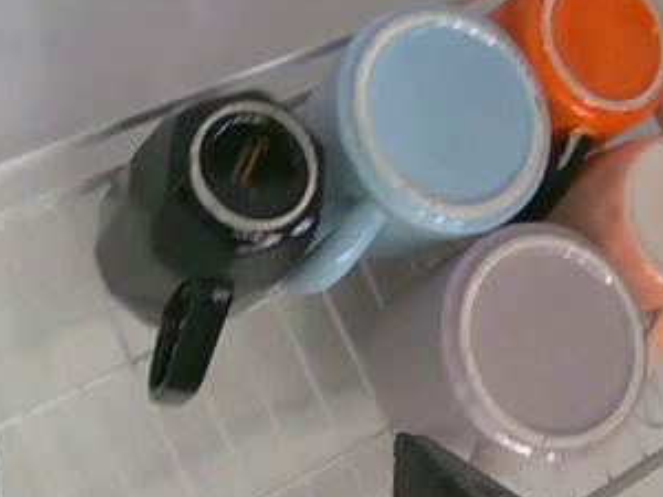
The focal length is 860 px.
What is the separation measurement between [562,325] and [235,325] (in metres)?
0.169

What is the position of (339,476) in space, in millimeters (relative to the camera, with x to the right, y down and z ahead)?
(4, 124, 463)

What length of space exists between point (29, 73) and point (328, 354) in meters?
0.221

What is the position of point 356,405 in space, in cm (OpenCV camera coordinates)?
(1.4, 8.7, 47.7)

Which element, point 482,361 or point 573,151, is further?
point 573,151

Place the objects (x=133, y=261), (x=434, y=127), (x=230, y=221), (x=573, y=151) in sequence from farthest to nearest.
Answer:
1. (x=573, y=151)
2. (x=434, y=127)
3. (x=133, y=261)
4. (x=230, y=221)

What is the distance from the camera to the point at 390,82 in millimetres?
377

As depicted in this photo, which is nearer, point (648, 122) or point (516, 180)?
point (516, 180)

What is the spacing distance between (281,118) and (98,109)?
0.182 meters

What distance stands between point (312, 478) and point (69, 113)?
0.235 meters

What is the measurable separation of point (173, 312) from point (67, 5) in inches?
8.76

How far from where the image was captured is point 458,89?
0.390 m

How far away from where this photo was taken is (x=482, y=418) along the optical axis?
14.03 inches

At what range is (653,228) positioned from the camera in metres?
0.409

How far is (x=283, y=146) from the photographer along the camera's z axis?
318mm

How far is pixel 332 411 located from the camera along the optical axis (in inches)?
18.54

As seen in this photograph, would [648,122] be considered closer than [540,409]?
No

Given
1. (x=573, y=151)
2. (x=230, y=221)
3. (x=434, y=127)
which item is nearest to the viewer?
(x=230, y=221)

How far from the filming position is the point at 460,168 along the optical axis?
1.245 feet

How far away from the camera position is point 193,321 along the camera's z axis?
332mm

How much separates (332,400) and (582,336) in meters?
0.146

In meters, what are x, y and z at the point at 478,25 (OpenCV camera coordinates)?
(0.062, -0.096, 0.402)

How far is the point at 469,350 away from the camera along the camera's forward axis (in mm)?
361
